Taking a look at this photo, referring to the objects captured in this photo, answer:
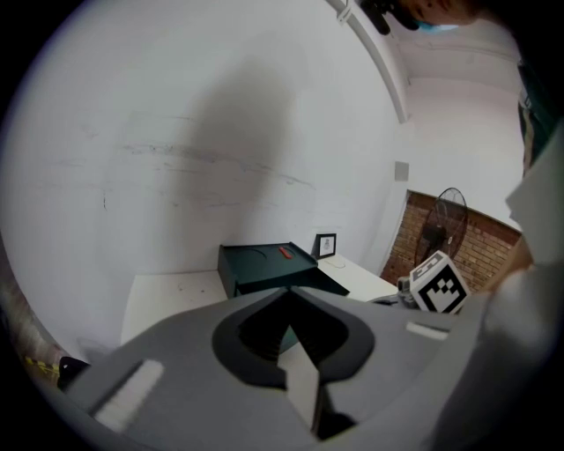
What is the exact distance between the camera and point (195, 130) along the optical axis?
0.202m

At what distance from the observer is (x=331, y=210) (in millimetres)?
557

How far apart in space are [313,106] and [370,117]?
50.0 cm

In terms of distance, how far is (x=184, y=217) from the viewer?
247mm

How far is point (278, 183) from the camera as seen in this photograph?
36.1 cm

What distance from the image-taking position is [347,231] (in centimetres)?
72.8

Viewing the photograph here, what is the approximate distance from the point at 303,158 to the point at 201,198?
1.004ft

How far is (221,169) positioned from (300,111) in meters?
0.286

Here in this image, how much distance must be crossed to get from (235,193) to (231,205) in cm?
3.1

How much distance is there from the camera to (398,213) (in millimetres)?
1142

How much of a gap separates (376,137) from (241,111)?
2.766ft

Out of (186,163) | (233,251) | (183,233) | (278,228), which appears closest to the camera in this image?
(186,163)

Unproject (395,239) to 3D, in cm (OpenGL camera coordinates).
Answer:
(130.5, -16.3, -127.7)

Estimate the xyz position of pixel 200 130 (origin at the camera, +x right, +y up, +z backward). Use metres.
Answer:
(-0.166, 0.190, -0.209)

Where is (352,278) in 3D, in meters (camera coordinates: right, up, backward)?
(0.265, -0.207, -0.459)

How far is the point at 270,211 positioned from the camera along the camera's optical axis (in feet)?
1.228

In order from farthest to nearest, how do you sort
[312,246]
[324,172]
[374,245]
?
[374,245] → [312,246] → [324,172]

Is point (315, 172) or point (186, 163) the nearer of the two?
point (186, 163)

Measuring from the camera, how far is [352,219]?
28.18 inches

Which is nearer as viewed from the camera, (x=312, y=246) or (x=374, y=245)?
(x=312, y=246)

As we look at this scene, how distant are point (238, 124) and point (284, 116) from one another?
132 mm

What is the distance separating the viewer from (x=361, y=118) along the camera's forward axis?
0.493 metres

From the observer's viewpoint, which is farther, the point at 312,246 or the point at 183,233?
the point at 312,246
